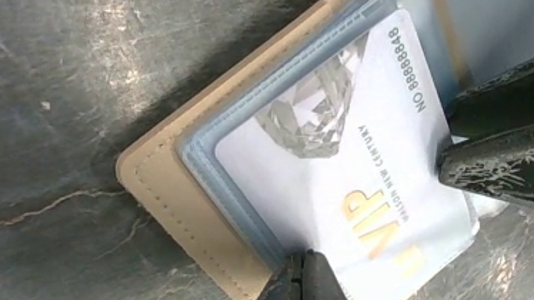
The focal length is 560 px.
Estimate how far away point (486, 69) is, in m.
0.162
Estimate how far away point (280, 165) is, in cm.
13.0
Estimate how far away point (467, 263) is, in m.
0.210
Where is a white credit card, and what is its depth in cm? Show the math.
Pixel: (333, 162)
Edges: (283, 243), (445, 122)
Size in pixels = sqrt((445 - 283)**2 + (243 - 122)**2) = 202 px
True size ~ 5.4 cm
Distance = focal length * true size / size in pixels = 560 * 5.4 / 202 = 15.0 cm
